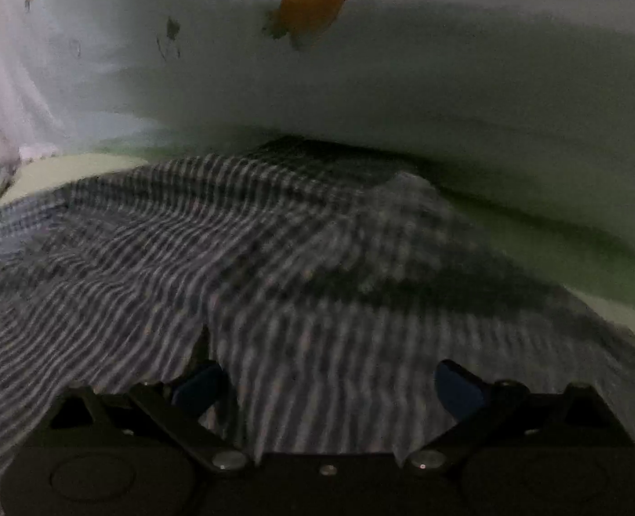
Tell me the distance from the viewpoint to point (309, 317). I need it in mm.
Answer:
169 mm.
Which of these is closer to the viewer: point (73, 396) or point (118, 500)?
Answer:
Point (118, 500).
Roughly how far is point (118, 500) from point (309, 317) in the actual scene? I need it in mm.
Answer:
135 mm.
